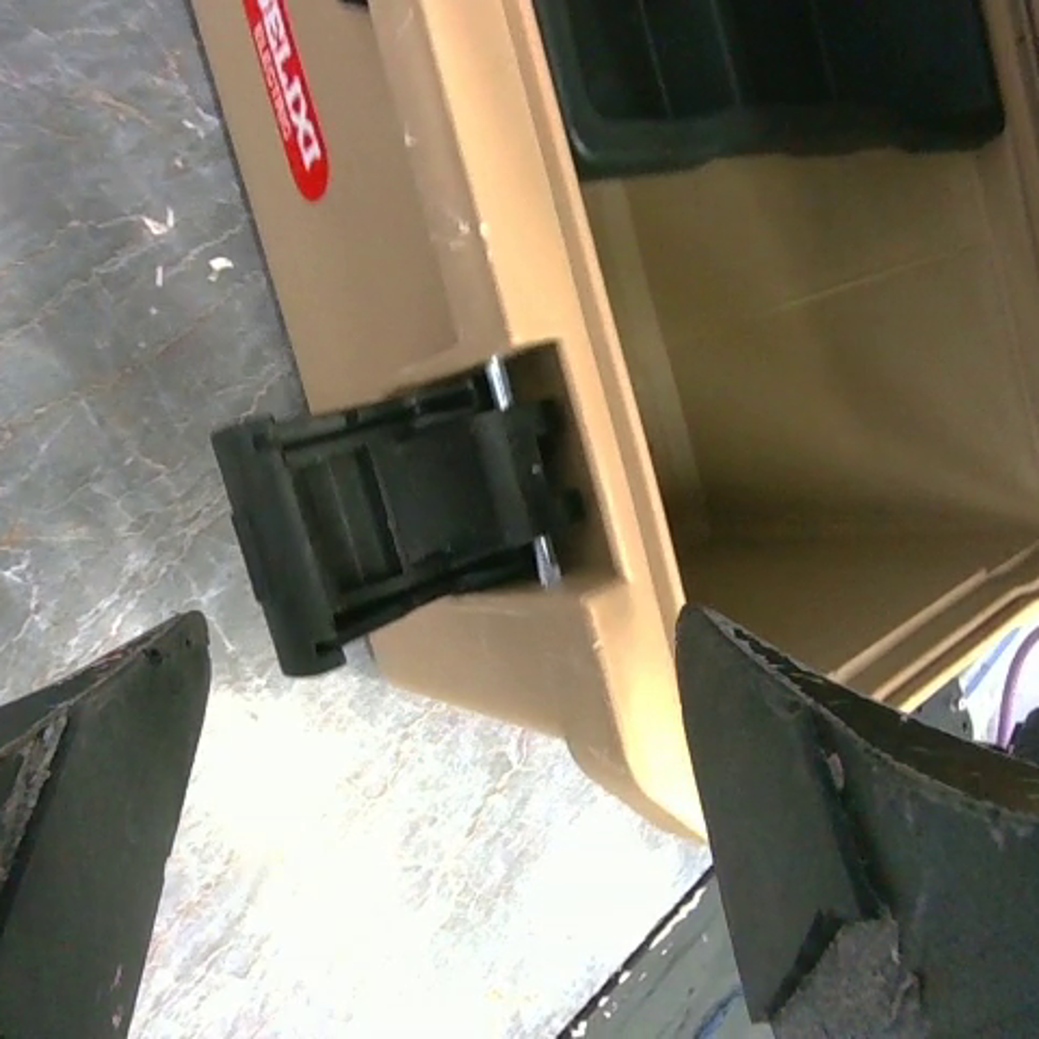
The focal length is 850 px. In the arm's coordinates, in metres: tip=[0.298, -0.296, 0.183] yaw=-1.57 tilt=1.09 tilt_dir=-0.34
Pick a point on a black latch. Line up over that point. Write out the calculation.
Black latch: at (375, 509)
Going straight down, the gripper lands at: (354, 633)
Gap right in the image ~ 0.005 m
Gap up in the image ~ 0.026 m
Image right, in the arm's axes = (cos(yaw), sin(yaw)) = (cos(-1.57), sin(-1.57)) = (0.001, -1.000)
Image up, in the arm's axes = (-sin(yaw), cos(yaw)) = (1.000, 0.001)
Move = gap right * image right + gap up * image up = 0.005 * (0.001, -1.000) + 0.026 * (1.000, 0.001) = (0.026, -0.005) m
New position = tip + move = (0.298, -0.296) + (0.026, -0.005) = (0.324, -0.301) m
Length of the move = sqrt(0.026**2 + (-0.005)**2) = 0.026 m
Lined up before moving (within 0.02 m)? 0.026 >= 0.02, so no
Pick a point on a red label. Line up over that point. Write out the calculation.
Red label: at (282, 70)
Going straight down, the gripper lands at: (354, 633)
Gap right in the image ~ 0.004 m
Gap up in the image ~ 0.167 m
Image right, in the arm's axes = (cos(yaw), sin(yaw)) = (cos(-1.57), sin(-1.57)) = (0.001, -1.000)
Image up, in the arm's axes = (-sin(yaw), cos(yaw)) = (1.000, 0.001)
Move = gap right * image right + gap up * image up = 0.004 * (0.001, -1.000) + 0.167 * (1.000, 0.001) = (0.167, -0.004) m
New position = tip + move = (0.298, -0.296) + (0.167, -0.004) = (0.465, -0.300) m
Length of the move = sqrt(0.167**2 + (-0.004)**2) = 0.167 m
Lined up before moving (within 0.02 m)? 0.167 >= 0.02, so no
